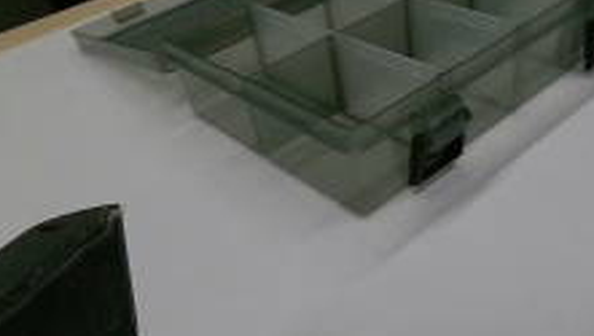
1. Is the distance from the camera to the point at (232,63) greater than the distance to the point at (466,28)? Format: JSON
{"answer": true}
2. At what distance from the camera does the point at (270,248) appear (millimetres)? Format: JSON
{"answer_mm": 216}
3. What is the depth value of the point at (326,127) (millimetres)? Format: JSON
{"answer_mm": 203}
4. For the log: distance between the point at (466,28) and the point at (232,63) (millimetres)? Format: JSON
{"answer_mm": 122}
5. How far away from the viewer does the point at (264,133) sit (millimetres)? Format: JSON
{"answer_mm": 250}
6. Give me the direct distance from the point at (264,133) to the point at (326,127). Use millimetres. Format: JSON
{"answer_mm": 52}
